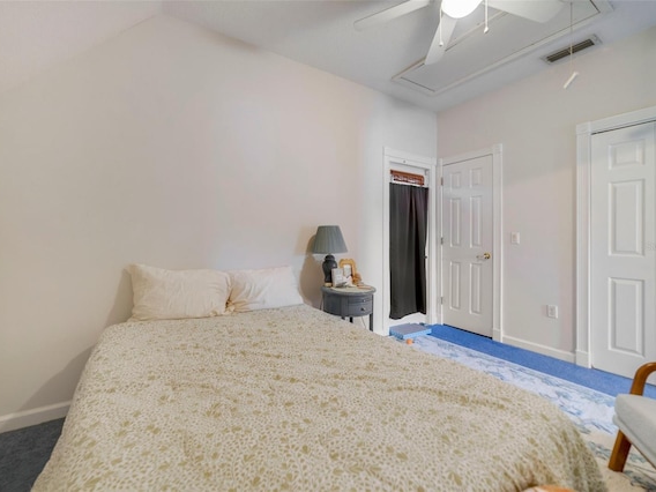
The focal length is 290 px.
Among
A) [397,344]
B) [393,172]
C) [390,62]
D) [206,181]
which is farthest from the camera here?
[393,172]

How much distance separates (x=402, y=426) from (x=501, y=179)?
10.3 ft

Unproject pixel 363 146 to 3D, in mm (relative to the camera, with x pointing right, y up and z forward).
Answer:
(372, 1078, 3122)

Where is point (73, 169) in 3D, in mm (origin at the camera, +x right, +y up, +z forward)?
(-1632, 492, 1781)

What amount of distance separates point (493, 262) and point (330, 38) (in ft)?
9.01

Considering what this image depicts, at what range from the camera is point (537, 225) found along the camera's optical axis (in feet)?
9.60

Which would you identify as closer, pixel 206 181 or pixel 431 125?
pixel 206 181

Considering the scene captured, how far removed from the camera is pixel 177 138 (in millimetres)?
2104

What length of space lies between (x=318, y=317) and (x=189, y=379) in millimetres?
945

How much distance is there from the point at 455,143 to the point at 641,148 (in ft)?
5.27

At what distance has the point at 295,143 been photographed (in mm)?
2654

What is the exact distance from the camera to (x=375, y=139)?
3223 mm

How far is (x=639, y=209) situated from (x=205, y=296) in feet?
11.1

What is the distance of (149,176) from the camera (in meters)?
2.01

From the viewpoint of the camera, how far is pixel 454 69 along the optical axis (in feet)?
9.20

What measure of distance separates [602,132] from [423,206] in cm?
169

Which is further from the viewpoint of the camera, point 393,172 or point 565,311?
point 393,172

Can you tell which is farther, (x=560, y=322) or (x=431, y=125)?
(x=431, y=125)

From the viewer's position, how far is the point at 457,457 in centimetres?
69

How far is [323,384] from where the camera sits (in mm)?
1056

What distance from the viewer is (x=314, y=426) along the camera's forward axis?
0.80 meters

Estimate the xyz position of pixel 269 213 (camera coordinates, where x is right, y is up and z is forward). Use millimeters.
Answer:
(-517, 289, 2505)

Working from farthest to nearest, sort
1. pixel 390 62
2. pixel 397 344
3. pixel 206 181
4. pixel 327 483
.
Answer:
1. pixel 390 62
2. pixel 206 181
3. pixel 397 344
4. pixel 327 483
